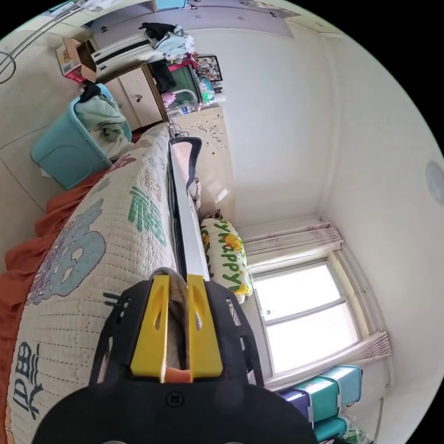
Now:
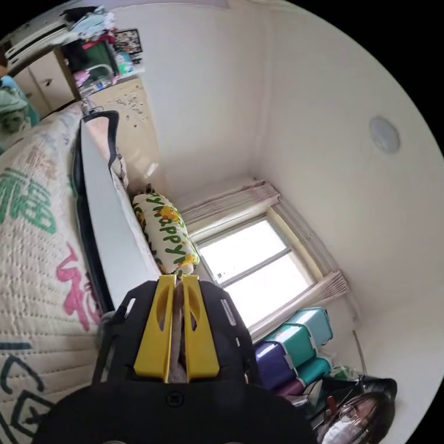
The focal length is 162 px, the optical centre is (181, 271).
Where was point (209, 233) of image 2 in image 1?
[267, 268]
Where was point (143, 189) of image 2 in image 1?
[212, 213]
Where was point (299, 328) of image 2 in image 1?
[331, 383]
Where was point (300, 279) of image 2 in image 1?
[346, 333]
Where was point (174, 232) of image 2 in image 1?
[234, 260]
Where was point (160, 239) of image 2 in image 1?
[220, 264]
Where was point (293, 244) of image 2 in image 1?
[347, 295]
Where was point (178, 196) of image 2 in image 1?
[244, 226]
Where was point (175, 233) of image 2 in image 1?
[235, 262]
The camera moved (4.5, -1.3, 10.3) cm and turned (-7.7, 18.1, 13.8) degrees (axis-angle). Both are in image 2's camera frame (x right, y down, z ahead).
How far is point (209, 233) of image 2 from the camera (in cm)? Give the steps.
Match in image 1: (267, 268)
Lens distortion: too large to triangulate
Depth ≈ 299.4 cm
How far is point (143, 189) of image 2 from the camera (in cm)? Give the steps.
Match in image 1: (212, 213)
Lens distortion: too large to triangulate
Depth ≈ 238.2 cm
